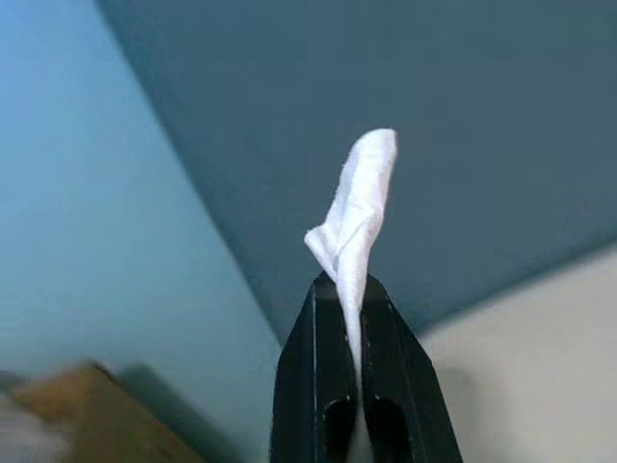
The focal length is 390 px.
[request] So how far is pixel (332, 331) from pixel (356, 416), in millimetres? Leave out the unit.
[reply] 15
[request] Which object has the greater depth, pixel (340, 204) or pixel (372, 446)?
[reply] pixel (340, 204)
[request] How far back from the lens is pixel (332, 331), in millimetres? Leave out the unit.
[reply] 75
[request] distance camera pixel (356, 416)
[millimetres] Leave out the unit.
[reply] 68
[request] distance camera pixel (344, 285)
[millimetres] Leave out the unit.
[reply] 84
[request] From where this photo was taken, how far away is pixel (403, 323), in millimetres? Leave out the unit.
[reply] 81
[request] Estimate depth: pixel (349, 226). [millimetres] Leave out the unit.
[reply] 95
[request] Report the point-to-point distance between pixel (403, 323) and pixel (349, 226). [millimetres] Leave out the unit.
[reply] 26
